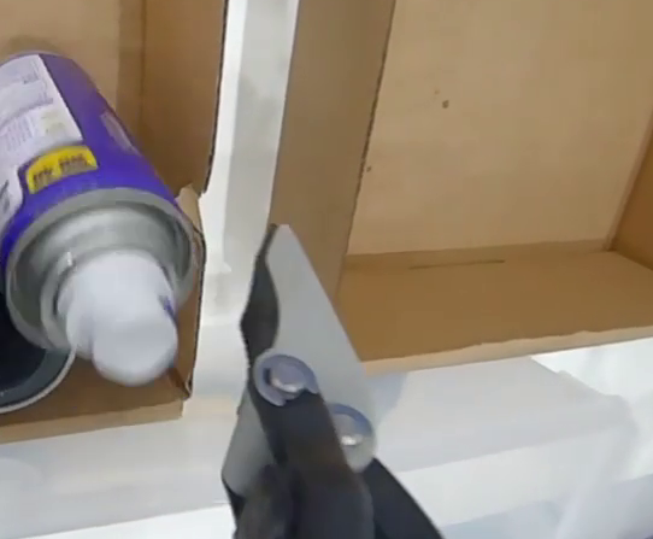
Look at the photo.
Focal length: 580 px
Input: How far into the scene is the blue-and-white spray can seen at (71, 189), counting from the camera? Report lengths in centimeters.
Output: 10.6
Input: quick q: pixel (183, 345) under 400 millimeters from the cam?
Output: Yes.
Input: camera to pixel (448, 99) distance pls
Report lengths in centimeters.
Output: 27.5
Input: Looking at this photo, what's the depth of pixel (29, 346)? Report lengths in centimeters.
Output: 15.8
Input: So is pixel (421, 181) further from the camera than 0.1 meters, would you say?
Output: Yes.
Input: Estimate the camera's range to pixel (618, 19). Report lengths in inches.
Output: 11.8
